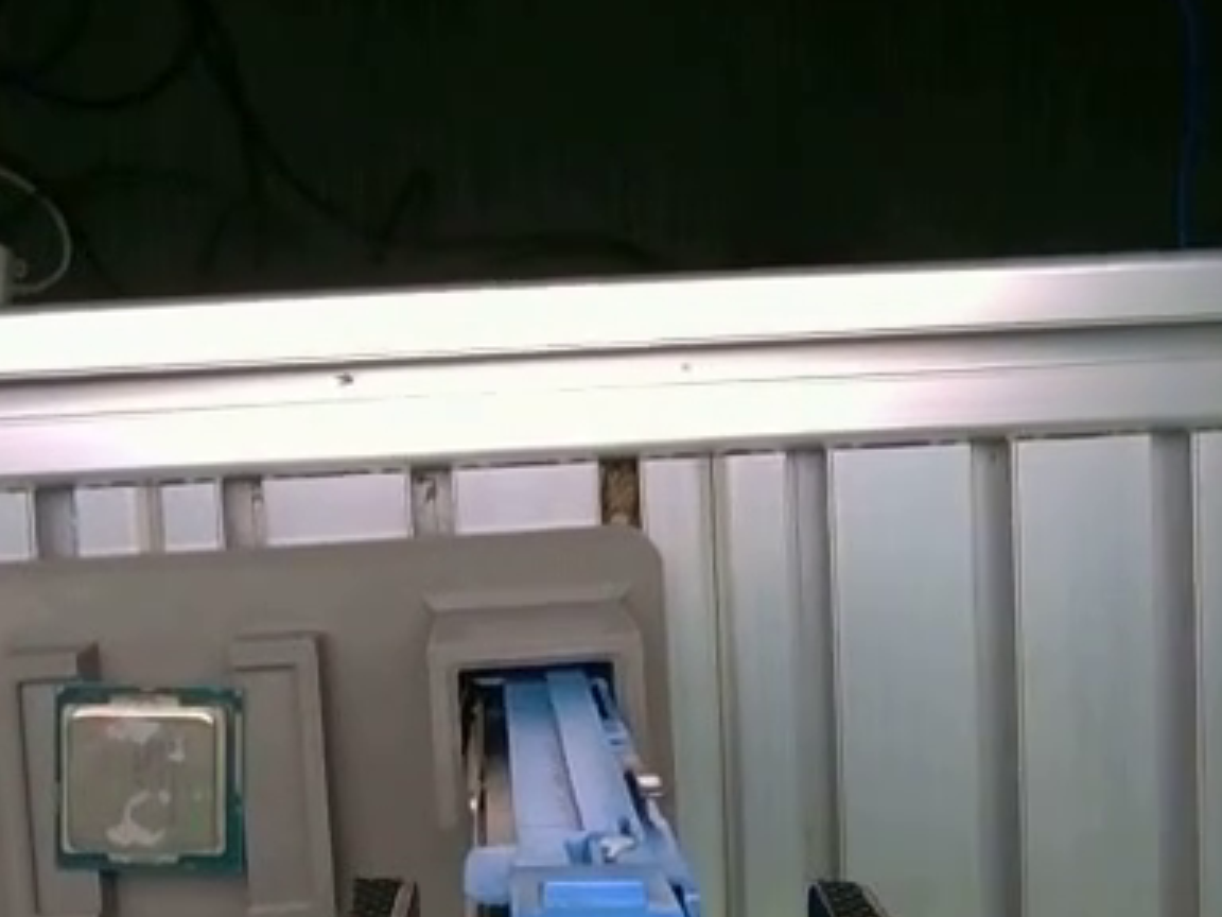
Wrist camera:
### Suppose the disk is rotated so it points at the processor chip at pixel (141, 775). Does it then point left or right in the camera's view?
left

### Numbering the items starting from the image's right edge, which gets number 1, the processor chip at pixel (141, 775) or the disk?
the disk

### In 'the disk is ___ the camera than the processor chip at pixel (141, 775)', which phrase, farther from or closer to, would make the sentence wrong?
farther from

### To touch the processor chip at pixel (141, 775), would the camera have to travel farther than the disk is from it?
yes

